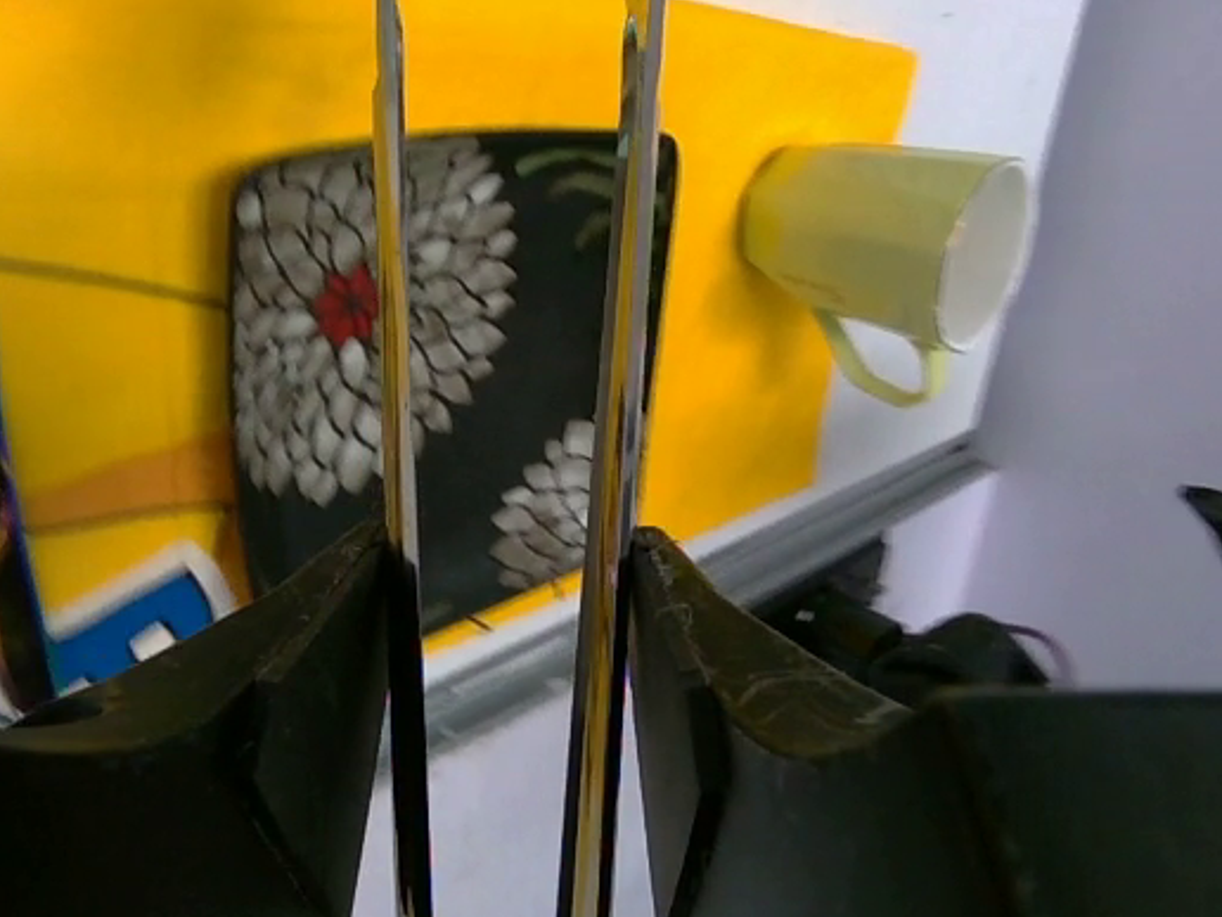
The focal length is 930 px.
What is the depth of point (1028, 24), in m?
0.59
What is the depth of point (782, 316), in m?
0.50
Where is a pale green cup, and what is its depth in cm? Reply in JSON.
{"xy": [905, 240], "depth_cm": 38.0}
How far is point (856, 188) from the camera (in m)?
0.40
